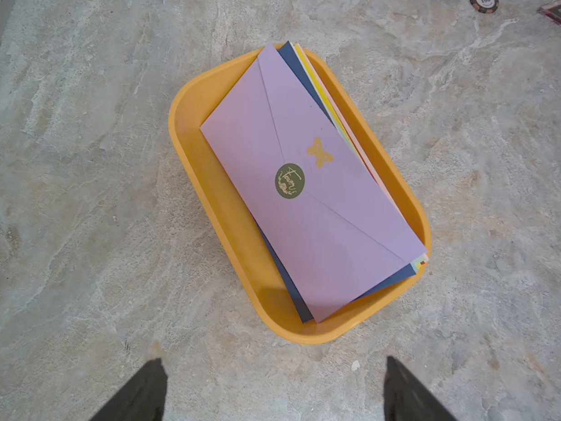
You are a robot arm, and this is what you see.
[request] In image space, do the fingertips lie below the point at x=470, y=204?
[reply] Yes.
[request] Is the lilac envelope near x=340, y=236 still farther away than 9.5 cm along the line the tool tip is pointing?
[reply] yes
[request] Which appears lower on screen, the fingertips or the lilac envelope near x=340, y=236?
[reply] The fingertips are lower in the photo.
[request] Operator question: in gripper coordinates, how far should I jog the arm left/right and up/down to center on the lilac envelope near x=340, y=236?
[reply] You'd move 5.2 cm right and 5.3 cm down.
